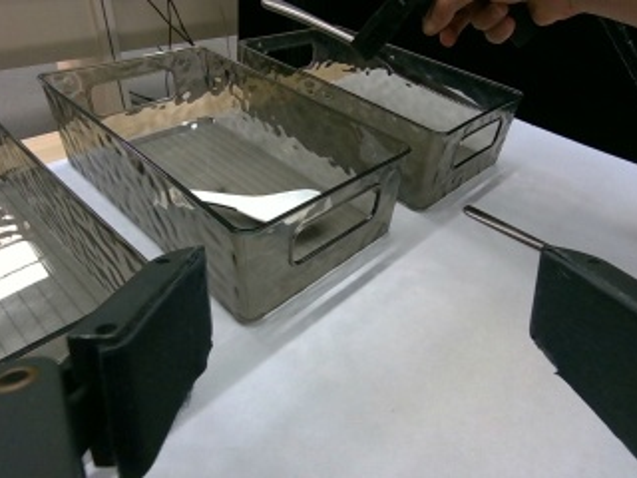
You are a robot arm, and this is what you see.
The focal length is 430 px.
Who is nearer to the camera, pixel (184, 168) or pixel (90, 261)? pixel (90, 261)
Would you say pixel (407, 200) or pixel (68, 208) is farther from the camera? pixel (407, 200)
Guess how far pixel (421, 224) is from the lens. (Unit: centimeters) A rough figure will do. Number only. 37
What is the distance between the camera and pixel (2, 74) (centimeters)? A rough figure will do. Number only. 136
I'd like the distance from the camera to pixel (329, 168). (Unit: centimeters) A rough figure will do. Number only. 38
